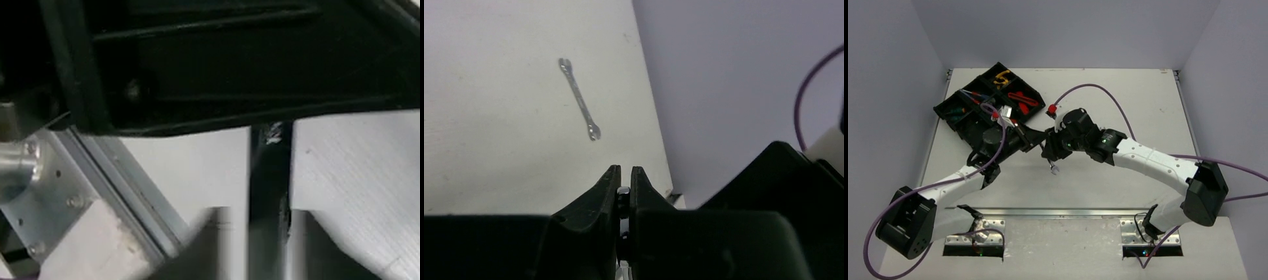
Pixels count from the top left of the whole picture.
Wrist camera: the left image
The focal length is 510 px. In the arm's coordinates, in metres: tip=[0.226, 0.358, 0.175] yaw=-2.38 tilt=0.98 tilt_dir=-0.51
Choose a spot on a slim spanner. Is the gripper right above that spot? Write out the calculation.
Slim spanner: pixel (270, 172)
Going straight down, the gripper lands at: (382, 199)
Offset right in the picture ≈ 0.011 m, after correcting for the viewing angle (in raw pixels, the point is left of the landing spot)
Offset up in the picture ≈ 0.014 m
Picture right, in the arm's axes = (cos(yaw), sin(yaw)) = (cos(-2.38), sin(-2.38)) = (-0.724, -0.690)
Picture up, in the arm's axes = (-sin(yaw), cos(yaw)) = (0.690, -0.724)
Move = offset right · picture right + offset up · picture up = 0.011 · (-0.724, -0.690) + 0.014 · (0.690, -0.724) = (0.002, -0.018) m
Goal = tip + move = (0.226, 0.358) + (0.002, -0.018) = (0.228, 0.340) m
Length of the move = √(0.002² + (-0.018)²) = 0.018 m
Lined up (within 0.02 m)? 0.018 < 0.02, so yes
